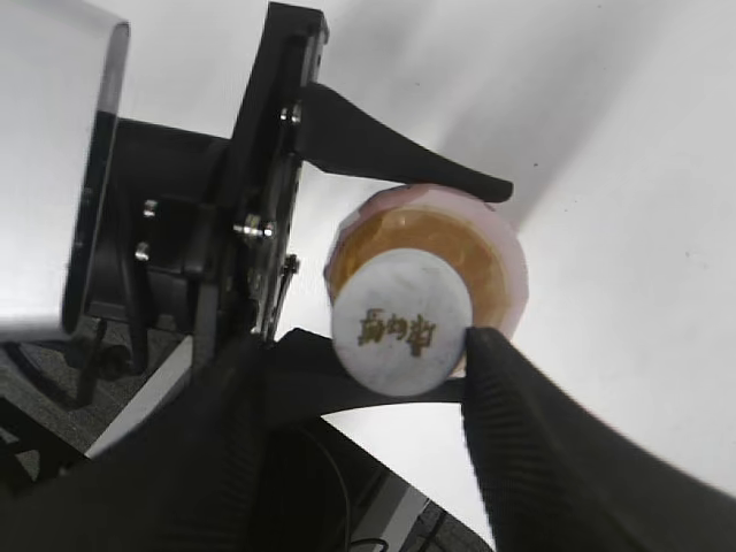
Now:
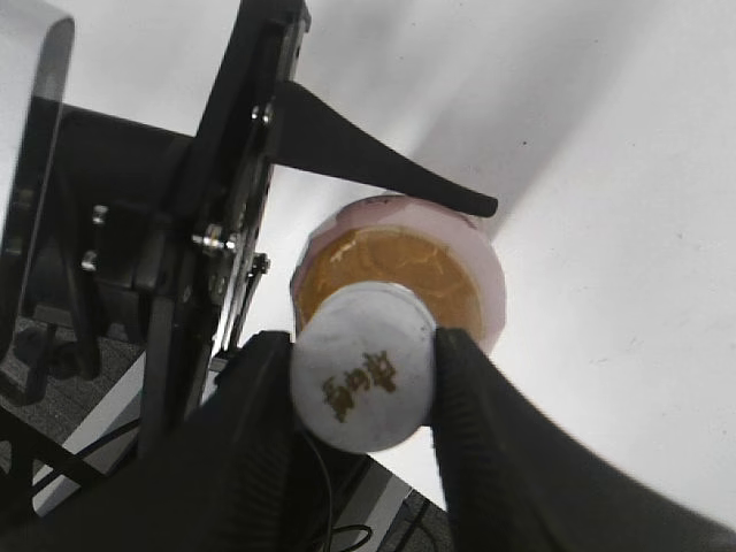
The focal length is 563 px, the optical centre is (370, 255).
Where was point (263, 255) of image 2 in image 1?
[294, 256]
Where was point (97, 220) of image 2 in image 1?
[148, 213]
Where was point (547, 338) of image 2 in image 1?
[561, 342]
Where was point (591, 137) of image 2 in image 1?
[602, 146]
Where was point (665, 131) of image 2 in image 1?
[674, 140]
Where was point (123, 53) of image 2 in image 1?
[152, 67]
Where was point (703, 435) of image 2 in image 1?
[716, 439]
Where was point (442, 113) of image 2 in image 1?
[457, 123]
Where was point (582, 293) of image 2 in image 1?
[595, 298]
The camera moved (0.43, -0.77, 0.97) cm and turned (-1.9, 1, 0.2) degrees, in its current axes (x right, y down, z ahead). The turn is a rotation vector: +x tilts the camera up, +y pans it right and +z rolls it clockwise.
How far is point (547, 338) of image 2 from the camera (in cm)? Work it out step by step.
Same point in image 1: (561, 342)
Lens distortion: small
With the camera's turn undone = (561, 342) rotated by (1.9, -1, -0.2) degrees = (550, 322)
Parallax in y = 322 - 338 = -16 px
Pixels from centre = 322 - 255 = 67 px
Depth = (focal length * move down - pixels from centre * move ahead) / parallax = (563 * (-0.77) - 67 * 0.97) / (-16) = (-433.51 - 64.99) / (-16) = -498.5 / (-16) = 31.2 cm
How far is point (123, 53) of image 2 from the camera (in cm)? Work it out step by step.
Same point in image 1: (152, 67)
Lens distortion: small
With the camera's turn undone = (152, 67) rotated by (1.9, -1, -0.2) degrees = (137, 45)
Parallax in x = 137 - 123 = 14 px
Pixels from centre = 137 - 370 = -233 px
Depth = (focal length * move right - pixels from centre * move ahead) / parallax = (563 * 0.43 - (-233) * 0.97) / 14 = (242.09 - (-226.01)) / 14 = 468.1 / 14 = 33.4 cm
